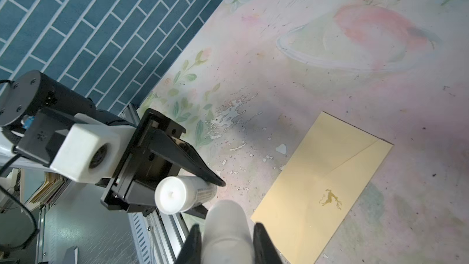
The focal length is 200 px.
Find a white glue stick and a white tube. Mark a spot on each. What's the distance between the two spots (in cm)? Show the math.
White glue stick: pixel (182, 192), depth: about 14.4 cm
White tube: pixel (227, 254), depth: about 8.0 cm
Gap across the image: about 3.2 cm
Depth gap = 14.4 - 8.0 = 6.4 cm
Total distance = sqrt(gap across the image^2 + depth gap^2) = sqrt(3.2^2 + 6.4^2) = 7.2 cm
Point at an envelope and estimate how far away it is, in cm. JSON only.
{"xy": [314, 192], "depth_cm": 31.7}
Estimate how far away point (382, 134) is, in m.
0.30
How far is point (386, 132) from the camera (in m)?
0.30
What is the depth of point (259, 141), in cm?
40.3
